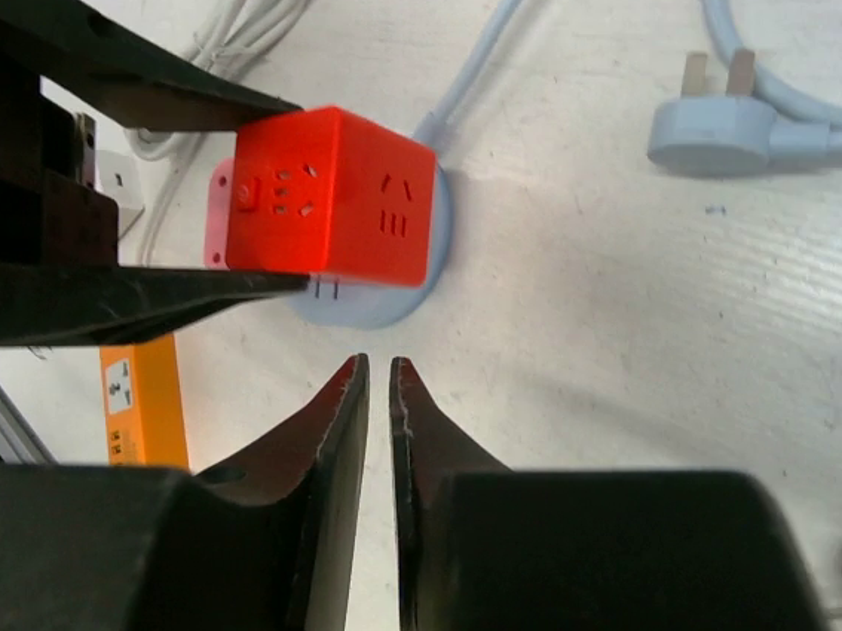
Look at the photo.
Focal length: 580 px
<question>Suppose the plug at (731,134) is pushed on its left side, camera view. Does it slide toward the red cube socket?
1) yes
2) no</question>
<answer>2)</answer>
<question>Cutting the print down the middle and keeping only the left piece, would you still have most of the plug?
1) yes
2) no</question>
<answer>2)</answer>
